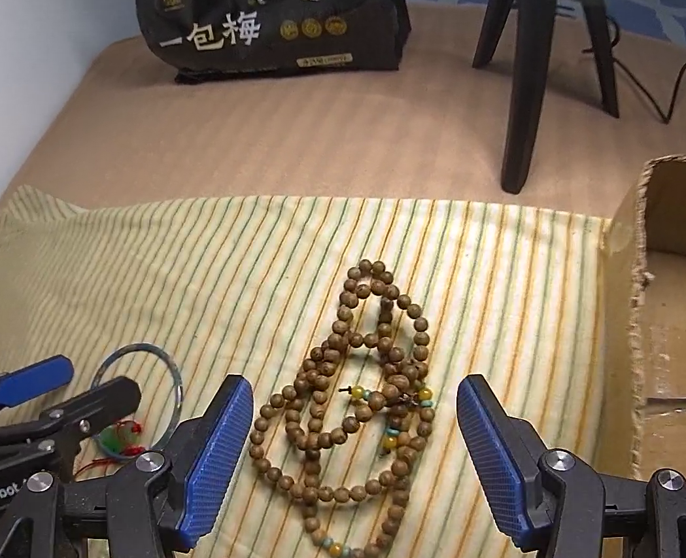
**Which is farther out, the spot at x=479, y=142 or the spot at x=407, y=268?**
That's the spot at x=479, y=142.

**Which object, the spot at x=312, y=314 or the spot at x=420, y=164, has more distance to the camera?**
That would be the spot at x=420, y=164.

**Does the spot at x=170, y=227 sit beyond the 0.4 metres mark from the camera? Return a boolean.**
false

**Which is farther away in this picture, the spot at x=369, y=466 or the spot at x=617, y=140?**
It's the spot at x=617, y=140.

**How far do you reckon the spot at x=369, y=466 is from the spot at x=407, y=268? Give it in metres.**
Straight line: 0.09 metres.

